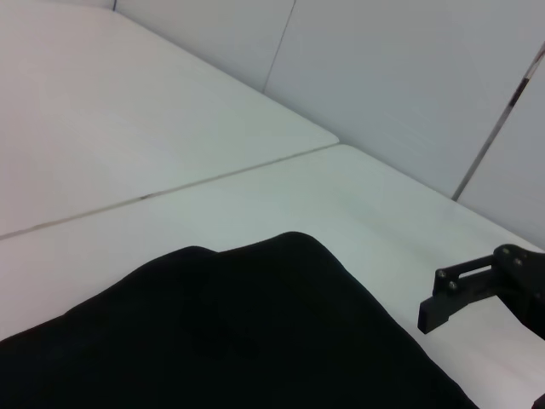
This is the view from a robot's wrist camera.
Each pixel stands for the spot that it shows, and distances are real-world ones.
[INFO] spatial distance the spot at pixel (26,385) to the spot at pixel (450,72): 0.713 metres.
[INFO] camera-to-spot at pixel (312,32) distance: 0.869 metres.
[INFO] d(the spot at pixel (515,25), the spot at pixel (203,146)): 0.467 metres.
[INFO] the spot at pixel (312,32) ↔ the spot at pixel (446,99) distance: 0.246 metres.
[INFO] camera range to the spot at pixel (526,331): 0.526 metres.
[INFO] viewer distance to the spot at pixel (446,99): 0.797 metres.
